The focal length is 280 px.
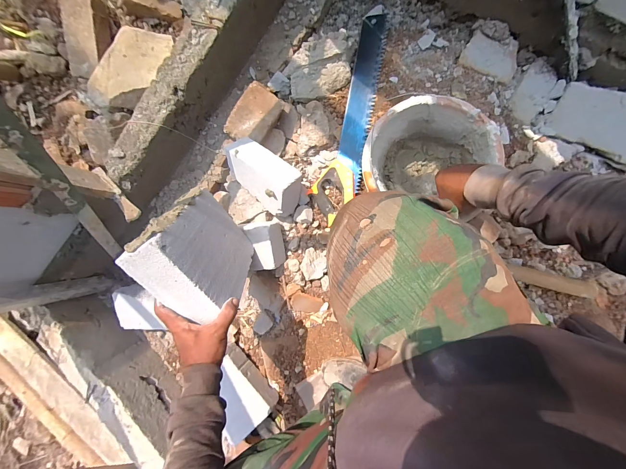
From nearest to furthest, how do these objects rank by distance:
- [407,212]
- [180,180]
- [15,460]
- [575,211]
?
[407,212] → [575,211] → [180,180] → [15,460]

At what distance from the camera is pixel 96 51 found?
81.0cm

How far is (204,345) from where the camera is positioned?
44.4 centimetres

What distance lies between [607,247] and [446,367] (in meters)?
0.210

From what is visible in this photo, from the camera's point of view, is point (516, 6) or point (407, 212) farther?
point (516, 6)

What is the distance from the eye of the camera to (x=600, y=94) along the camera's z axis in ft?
1.991

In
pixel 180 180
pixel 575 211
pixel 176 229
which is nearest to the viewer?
pixel 575 211

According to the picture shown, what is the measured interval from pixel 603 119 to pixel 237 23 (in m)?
0.868

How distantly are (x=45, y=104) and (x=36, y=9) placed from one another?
0.271 metres

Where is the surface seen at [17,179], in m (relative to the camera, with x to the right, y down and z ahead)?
(-0.525, -0.097, 0.491)

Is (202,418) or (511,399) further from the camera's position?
(202,418)

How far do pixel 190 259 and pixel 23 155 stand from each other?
0.281 m

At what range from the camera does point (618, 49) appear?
56.4 centimetres

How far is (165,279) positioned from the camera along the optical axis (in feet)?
1.444

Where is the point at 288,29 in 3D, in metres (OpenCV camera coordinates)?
(-0.067, -0.567, 0.764)

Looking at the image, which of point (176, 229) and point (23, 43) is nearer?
point (176, 229)

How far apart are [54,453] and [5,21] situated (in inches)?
58.07

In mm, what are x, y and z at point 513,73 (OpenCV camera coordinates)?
(488, -392, 672)

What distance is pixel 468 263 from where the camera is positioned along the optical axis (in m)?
0.272

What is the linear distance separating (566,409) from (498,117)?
699 mm

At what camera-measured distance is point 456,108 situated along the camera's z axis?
1.709ft

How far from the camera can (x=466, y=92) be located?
0.680m

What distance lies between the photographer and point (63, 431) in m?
0.957
